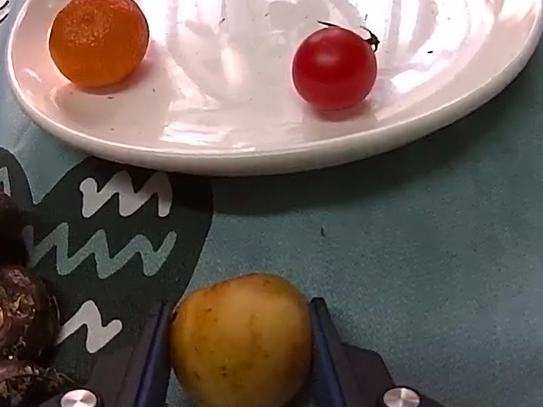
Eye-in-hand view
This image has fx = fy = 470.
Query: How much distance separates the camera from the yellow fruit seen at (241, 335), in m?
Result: Estimated at 0.10 meters.
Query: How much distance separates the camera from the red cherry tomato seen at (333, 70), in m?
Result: Estimated at 0.15 meters.
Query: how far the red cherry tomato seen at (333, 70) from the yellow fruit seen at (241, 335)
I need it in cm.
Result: About 9 centimeters.
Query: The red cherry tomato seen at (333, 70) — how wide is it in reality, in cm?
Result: Around 3 centimeters across.
